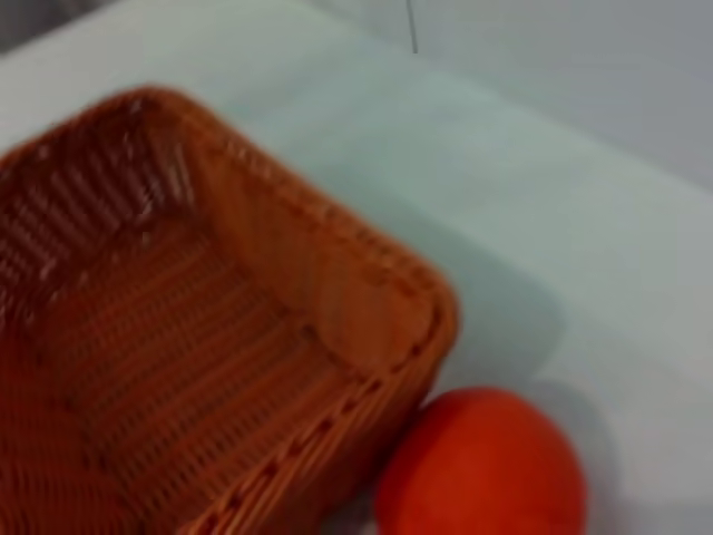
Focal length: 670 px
* **viewer distance to the surface at (175, 517):** 15 inches
* **the surface at (167, 187) distance to camera:** 20 inches
* **real distance the surface at (175, 517) to the surface at (250, 378):** 4 inches
* **the surface at (110, 375) depth value:** 18 inches
* **the surface at (204, 400)–the surface at (110, 375) distance:** 3 inches
